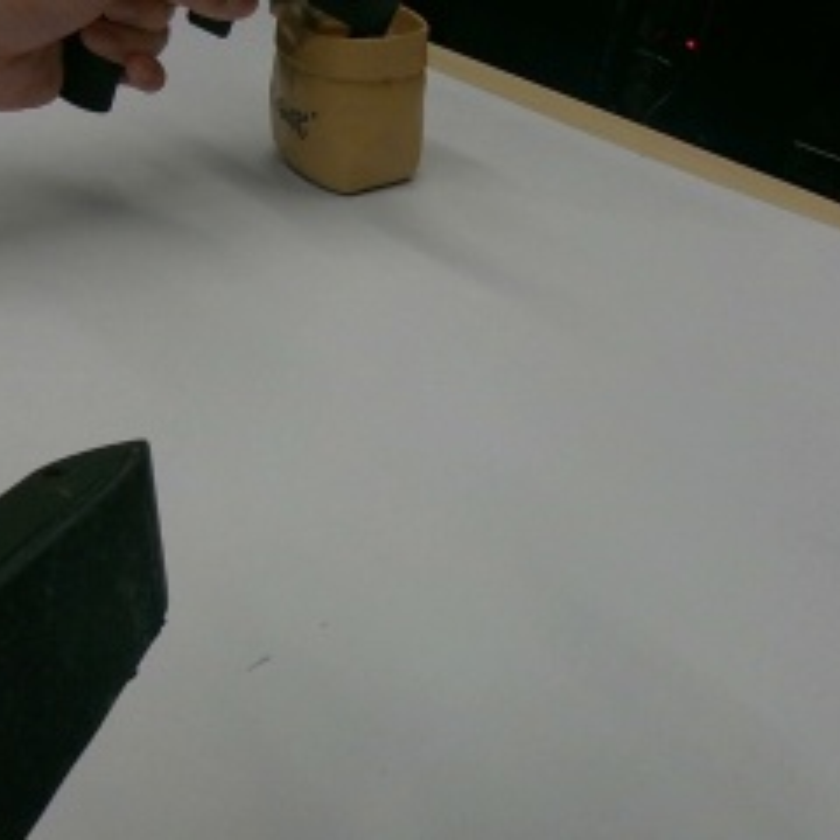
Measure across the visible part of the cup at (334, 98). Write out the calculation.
True size ≈ 7.4 cm
Edges: (271, 98), (421, 98)
Apparent size = 421 - 271 = 150 px
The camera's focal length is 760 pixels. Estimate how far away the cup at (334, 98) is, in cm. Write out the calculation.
Depth = focal length × true size / apparent size = 760 × 7.4 / 150 = 37.5 cm
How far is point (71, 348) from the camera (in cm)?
27.7
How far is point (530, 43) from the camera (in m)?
2.13
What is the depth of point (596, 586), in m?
0.22
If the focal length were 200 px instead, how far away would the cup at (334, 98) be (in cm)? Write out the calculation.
Depth = focal length × true size / apparent size = 200 × 7.4 / 150 = 9.9 cm
